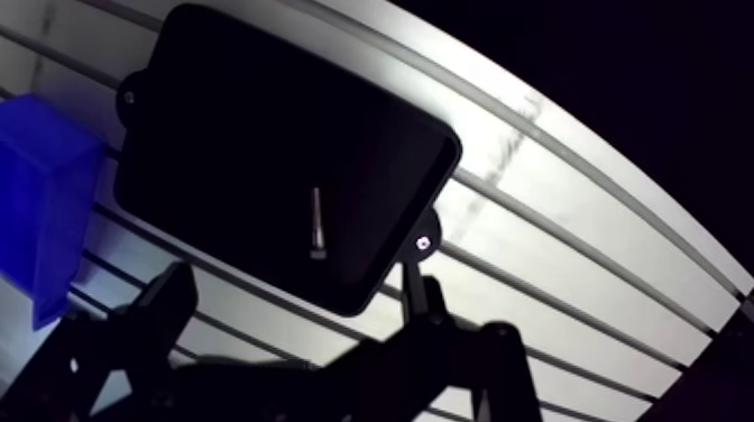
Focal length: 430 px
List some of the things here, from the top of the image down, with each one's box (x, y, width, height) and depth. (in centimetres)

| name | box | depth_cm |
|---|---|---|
| black tray | [114, 6, 347, 309] | 26.3 |
| blue plastic bin | [0, 95, 104, 234] | 20.4 |

